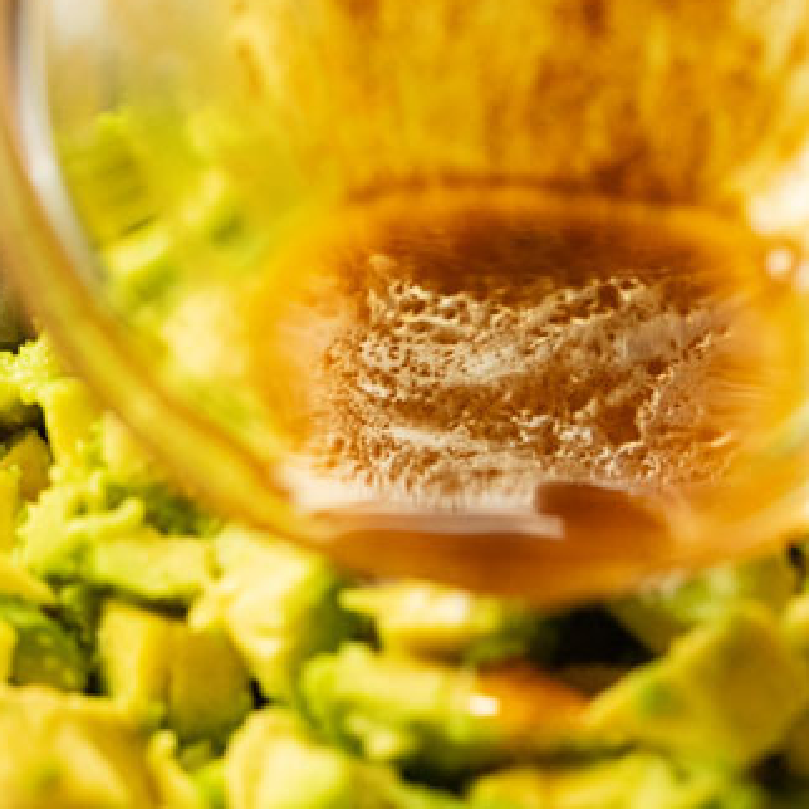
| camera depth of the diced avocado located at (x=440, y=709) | 30.2 cm |
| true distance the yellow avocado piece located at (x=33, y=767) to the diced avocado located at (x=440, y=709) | 4.8 cm |
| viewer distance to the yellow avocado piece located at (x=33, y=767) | 30.5 cm |
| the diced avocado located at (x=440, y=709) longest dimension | 3.3 cm |
